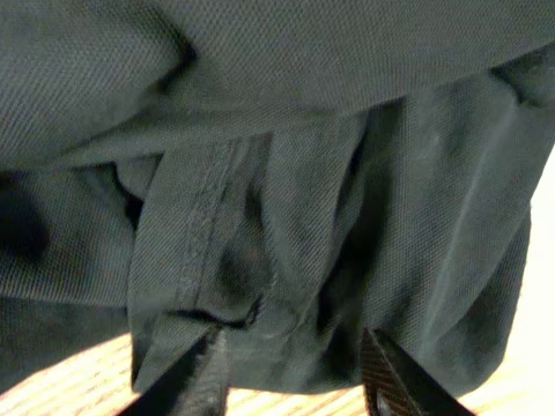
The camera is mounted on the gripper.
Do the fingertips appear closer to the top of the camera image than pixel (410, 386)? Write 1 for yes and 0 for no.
1

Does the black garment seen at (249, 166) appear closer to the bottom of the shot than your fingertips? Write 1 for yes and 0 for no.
0

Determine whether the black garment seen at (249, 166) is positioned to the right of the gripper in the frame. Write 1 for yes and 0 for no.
0

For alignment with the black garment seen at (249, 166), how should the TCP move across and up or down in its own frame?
left by 0.015m, then up by 0.037m

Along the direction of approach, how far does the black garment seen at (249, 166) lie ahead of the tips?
0.030m

